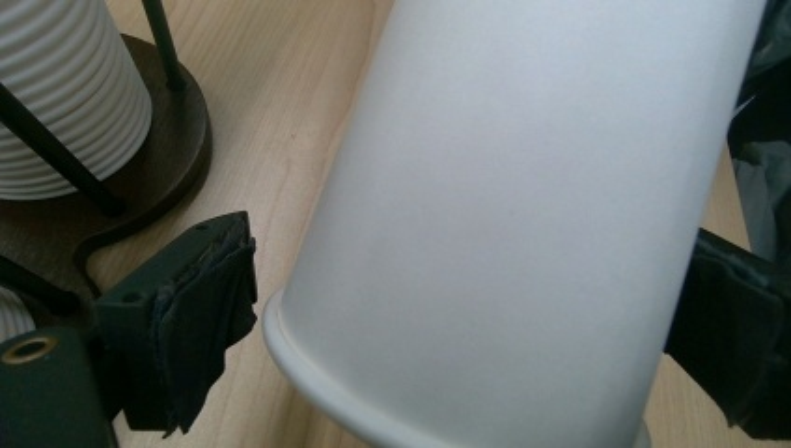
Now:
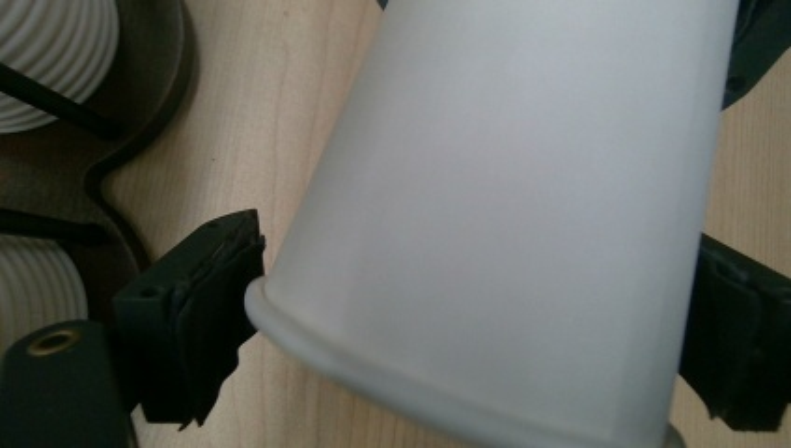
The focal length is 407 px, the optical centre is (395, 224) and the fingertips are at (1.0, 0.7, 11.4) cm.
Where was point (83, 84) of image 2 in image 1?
[106, 165]
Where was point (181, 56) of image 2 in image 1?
[197, 156]
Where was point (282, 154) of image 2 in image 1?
[270, 250]
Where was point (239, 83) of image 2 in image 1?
[242, 185]
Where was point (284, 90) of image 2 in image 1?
[281, 195]
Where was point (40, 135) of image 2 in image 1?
[47, 205]
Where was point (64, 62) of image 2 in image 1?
[100, 142]
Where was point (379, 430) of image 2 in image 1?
out of view
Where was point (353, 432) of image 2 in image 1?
out of view
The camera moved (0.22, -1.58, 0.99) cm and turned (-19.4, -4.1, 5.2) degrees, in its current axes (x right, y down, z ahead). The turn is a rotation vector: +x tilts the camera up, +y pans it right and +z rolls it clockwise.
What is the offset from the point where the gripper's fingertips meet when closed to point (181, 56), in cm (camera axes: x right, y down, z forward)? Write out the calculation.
Same point in image 1: (197, 156)
Lens distortion: small
Without the rotation = (197, 156) rotated by (19.4, 4.1, -5.2) degrees = (200, 25)
Disparity in y = 25 - 56 = -31 px
Pixels from centre = 25 - 224 = -199 px
Depth = (focal length * move down - pixels from centre * move ahead) / disparity = (407 * (-1.58) - (-199) * 0.99) / (-31) = (-643.06 - (-197.01)) / (-31) = -446.05 / (-31) = 14.4 cm
Right of the camera = (x - centre x) * depth / focal length = (181 - 395) * 14.4 / 407 = -7.6 cm
Down from the camera = (y - centre y) * depth / focal length = (56 - 224) * 14.4 / 407 = -5.9 cm
From the fingertips = (right, down, depth) - fingertips = (-7.6, -5.9, 14.4) - (1.0, 0.7, 11.4) = (-8.6, -6.6, 3.0) cm
Would closing now pinch that exact spot? no
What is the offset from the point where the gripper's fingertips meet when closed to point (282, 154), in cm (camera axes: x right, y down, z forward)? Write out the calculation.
Same point in image 1: (270, 250)
Lens distortion: small
Without the rotation = (270, 250) rotated by (19.4, 4.1, -5.2) degrees = (295, 121)
Disparity in y = 121 - 154 = -33 px
Pixels from centre = 121 - 224 = -103 px
Depth = (focal length * move down - pixels from centre * move ahead) / disparity = (407 * (-1.58) - (-103) * 0.99) / (-33) = (-643.06 - (-101.97)) / (-33) = -541.09 / (-33) = 16.4 cm
Right of the camera = (x - centre x) * depth / focal length = (282 - 395) * 16.4 / 407 = -4.6 cm
Down from the camera = (y - centre y) * depth / focal length = (154 - 224) * 16.4 / 407 = -2.8 cm
From the fingertips = (right, down, depth) - fingertips = (-4.6, -2.8, 16.4) - (1.0, 0.7, 11.4) = (-5.6, -3.5, 5.0) cm
Would closing now pinch that exact spot? no
